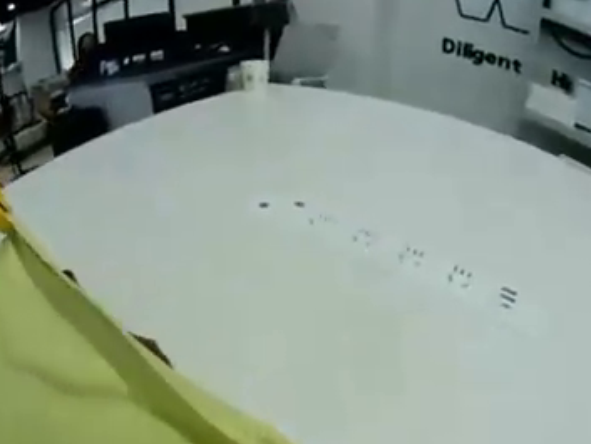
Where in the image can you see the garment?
[39, 439]

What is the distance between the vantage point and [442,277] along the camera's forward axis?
0.255 metres

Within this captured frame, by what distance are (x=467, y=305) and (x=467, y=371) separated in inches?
2.34

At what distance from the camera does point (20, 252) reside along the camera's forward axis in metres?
0.244

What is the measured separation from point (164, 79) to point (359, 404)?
85.42 inches

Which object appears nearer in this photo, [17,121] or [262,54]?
[262,54]

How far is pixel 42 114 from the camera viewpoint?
3.667 metres

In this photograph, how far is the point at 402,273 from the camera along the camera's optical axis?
0.843ft

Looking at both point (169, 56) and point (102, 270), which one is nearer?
point (102, 270)

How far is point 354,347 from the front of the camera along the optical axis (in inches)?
7.77

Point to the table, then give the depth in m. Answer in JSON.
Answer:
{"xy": [493, 389], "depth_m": 0.168}

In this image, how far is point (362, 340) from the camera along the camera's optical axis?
0.202m

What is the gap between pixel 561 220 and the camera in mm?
361

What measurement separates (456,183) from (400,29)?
2198mm

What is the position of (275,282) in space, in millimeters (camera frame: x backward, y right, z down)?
(-247, -14, 42)

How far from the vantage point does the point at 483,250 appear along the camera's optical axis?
0.947 ft

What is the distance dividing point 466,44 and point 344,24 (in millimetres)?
785

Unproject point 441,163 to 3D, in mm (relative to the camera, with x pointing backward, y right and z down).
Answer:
(-465, 201, -90)

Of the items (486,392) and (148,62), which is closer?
(486,392)
